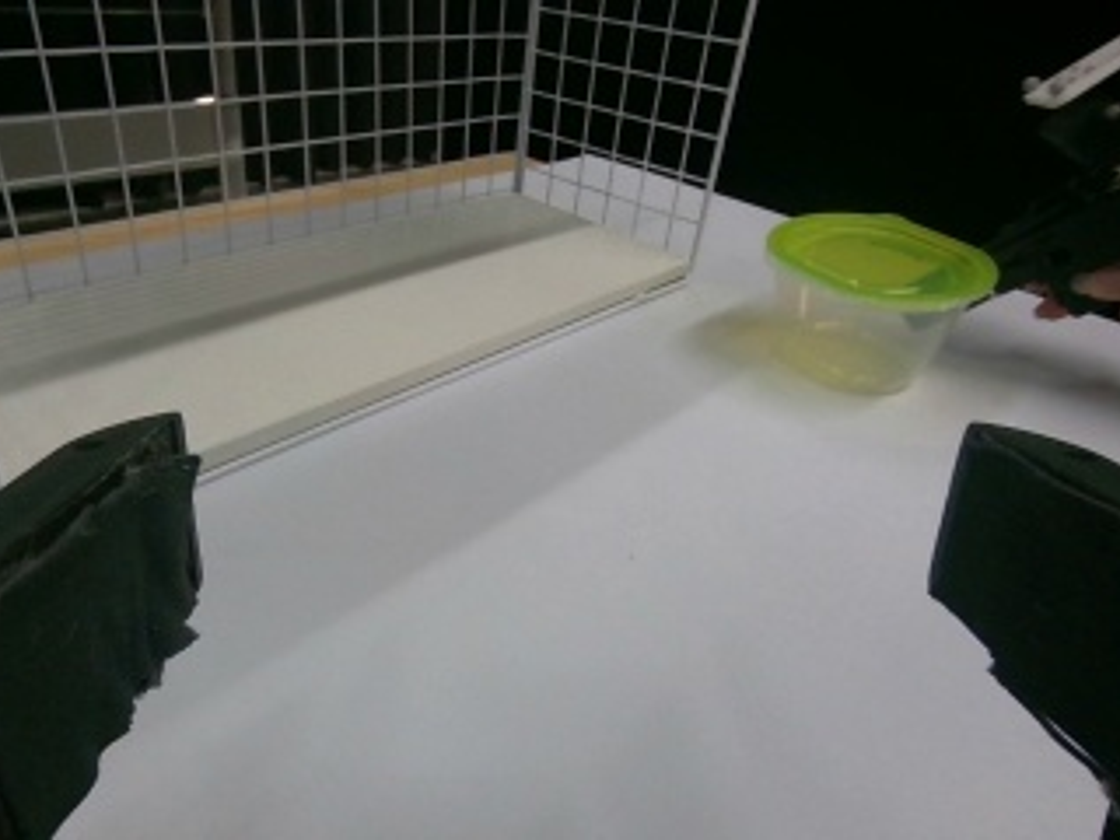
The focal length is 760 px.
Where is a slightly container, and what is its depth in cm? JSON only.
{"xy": [852, 323], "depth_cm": 37.0}
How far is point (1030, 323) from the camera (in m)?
0.485
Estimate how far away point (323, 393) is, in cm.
31.2
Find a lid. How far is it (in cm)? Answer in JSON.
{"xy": [866, 253], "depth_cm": 40.7}
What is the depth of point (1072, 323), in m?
0.492
